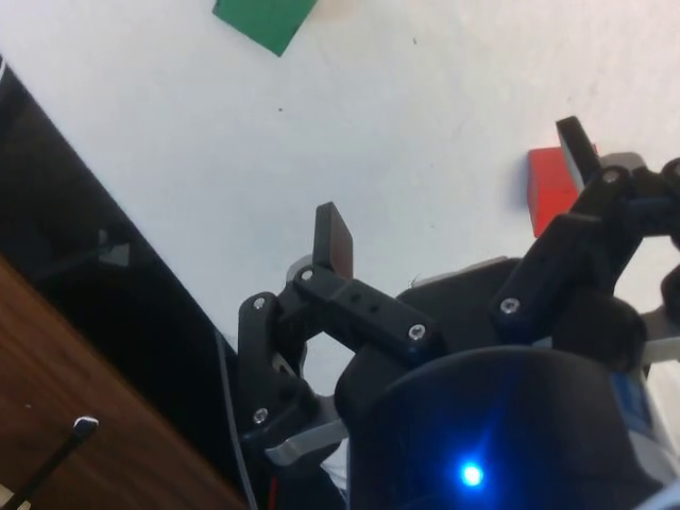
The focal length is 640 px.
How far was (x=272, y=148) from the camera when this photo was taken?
0.519 metres

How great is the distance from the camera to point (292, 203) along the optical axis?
56.1 cm

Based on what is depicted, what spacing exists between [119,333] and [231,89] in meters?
1.514

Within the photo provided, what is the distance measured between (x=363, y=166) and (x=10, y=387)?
63.5 centimetres

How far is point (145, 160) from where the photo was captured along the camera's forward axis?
538 mm

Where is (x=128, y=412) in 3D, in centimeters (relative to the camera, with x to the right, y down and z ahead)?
(-30.0, 20.5, 91.0)

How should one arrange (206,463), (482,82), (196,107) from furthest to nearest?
1. (206,463)
2. (196,107)
3. (482,82)

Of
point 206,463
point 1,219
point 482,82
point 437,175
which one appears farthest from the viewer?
point 1,219

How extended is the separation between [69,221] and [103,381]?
891mm

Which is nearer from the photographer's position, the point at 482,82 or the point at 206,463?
the point at 482,82

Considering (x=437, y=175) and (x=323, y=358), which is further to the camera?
(x=323, y=358)

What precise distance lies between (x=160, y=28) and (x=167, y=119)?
75 millimetres

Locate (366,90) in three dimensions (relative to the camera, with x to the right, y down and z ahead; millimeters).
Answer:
(17, -130, 477)

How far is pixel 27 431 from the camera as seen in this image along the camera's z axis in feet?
3.182

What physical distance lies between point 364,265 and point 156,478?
0.647 meters

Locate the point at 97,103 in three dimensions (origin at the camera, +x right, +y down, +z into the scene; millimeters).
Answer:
(-188, -125, 501)

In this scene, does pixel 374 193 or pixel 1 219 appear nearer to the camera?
pixel 374 193

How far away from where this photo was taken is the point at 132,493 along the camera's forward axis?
43.33 inches

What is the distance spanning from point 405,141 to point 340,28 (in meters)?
0.104

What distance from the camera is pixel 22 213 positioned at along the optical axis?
1.577 m

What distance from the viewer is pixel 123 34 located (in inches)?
18.02

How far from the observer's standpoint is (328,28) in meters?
0.444

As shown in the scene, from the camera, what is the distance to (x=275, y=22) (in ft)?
1.284
